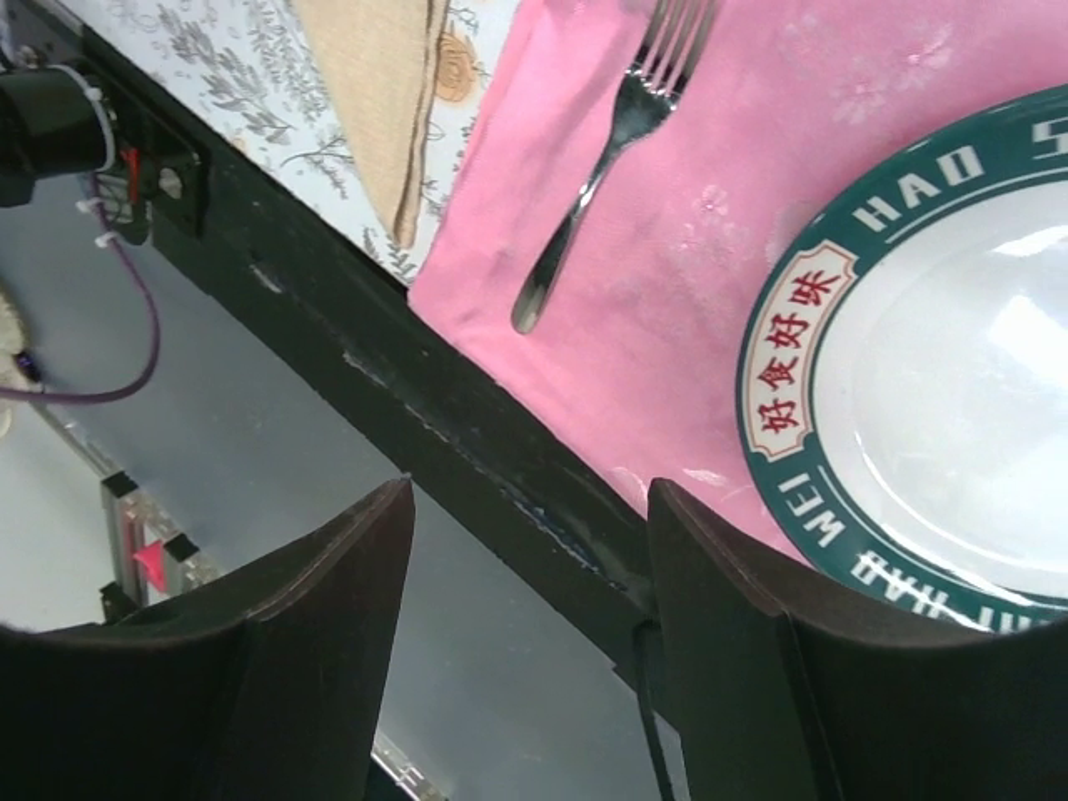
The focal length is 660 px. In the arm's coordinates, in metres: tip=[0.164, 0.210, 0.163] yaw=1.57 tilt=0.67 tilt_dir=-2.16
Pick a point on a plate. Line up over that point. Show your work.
Plate: at (903, 371)
Going straight down, the gripper lands at: (736, 302)
Gap right in the image ~ 0.063 m
Gap up in the image ~ -0.012 m
Image right, in the arm's axes = (cos(yaw), sin(yaw)) = (cos(1.57), sin(1.57)) = (0.001, 1.000)
Image up, in the arm's axes = (-sin(yaw), cos(yaw)) = (-1.000, 0.001)
Move = gap right * image right + gap up * image up = 0.063 * (0.001, 1.000) + (-0.012) * (-1.000, 0.001) = (0.012, 0.063) m
Target = tip + move = (0.164, 0.210) + (0.012, 0.063) = (0.176, 0.273) m
Distance to move = sqrt(0.012**2 + 0.063**2) = 0.064 m
Lined up before moving (within 0.02 m)? 0.064 >= 0.02, so no
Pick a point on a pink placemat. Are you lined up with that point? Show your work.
Pink placemat: at (810, 90)
Going straight down, the gripper lands at: (736, 302)
Gap right in the image ~ 0.014 m
Gap up in the image ~ 0.076 m
Image right, in the arm's axes = (cos(yaw), sin(yaw)) = (cos(1.57), sin(1.57)) = (0.001, 1.000)
Image up, in the arm's axes = (-sin(yaw), cos(yaw)) = (-1.000, 0.001)
Move = gap right * image right + gap up * image up = 0.014 * (0.001, 1.000) + 0.076 * (-1.000, 0.001) = (-0.076, 0.014) m
Target = tip + move = (0.164, 0.210) + (-0.076, 0.014) = (0.088, 0.224) m
Distance to move = sqrt((-0.076)**2 + 0.014**2) = 0.077 m
Lined up (within 0.02 m)? 0.077 >= 0.02, so no
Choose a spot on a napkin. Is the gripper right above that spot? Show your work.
Napkin: at (376, 45)
Going straight down, the gripper lands at: (736, 302)
Gap right in the image ~ -0.176 m
Gap up in the image ~ 0.088 m
Image right, in the arm's axes = (cos(yaw), sin(yaw)) = (cos(1.57), sin(1.57)) = (0.001, 1.000)
Image up, in the arm's axes = (-sin(yaw), cos(yaw)) = (-1.000, 0.001)
Move = gap right * image right + gap up * image up = -0.176 * (0.001, 1.000) + 0.088 * (-1.000, 0.001) = (-0.088, -0.176) m
Target = tip + move = (0.164, 0.210) + (-0.088, -0.176) = (0.076, 0.034) m
Distance to move = sqrt((-0.088)**2 + (-0.176)**2) = 0.197 m
Lined up (within 0.02 m)? 0.197 >= 0.02, so no
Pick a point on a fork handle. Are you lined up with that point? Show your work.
Fork handle: at (539, 284)
Going straight down, the gripper lands at: (736, 302)
Gap right in the image ~ -0.090 m
Gap up in the image ~ -0.009 m, ignoring height (the point only appears above the landing spot because of the viewpoint)
Image right, in the arm's axes = (cos(yaw), sin(yaw)) = (cos(1.57), sin(1.57)) = (0.001, 1.000)
Image up, in the arm's axes = (-sin(yaw), cos(yaw)) = (-1.000, 0.001)
Move = gap right * image right + gap up * image up = -0.090 * (0.001, 1.000) + (-0.009) * (-1.000, 0.001) = (0.009, -0.090) m
Target = tip + move = (0.164, 0.210) + (0.009, -0.090) = (0.173, 0.120) m
Distance to move = sqrt(0.009**2 + (-0.090)**2) = 0.090 m
Lined up (within 0.02 m)? 0.090 >= 0.02, so no
